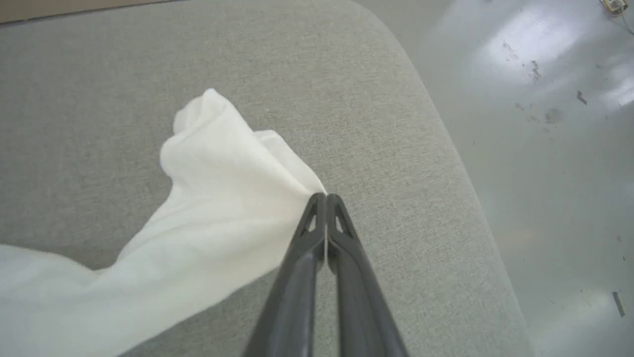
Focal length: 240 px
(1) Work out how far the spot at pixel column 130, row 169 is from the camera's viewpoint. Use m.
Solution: Approximately 0.167m.
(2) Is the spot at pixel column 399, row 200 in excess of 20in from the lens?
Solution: No.
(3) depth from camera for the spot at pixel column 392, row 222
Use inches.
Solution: Approximately 8.2in.
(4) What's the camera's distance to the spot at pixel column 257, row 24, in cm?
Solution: Approximately 24.7cm.
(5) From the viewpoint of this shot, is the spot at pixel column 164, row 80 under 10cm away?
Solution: No.
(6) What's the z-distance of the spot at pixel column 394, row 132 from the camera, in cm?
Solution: Approximately 24.1cm.
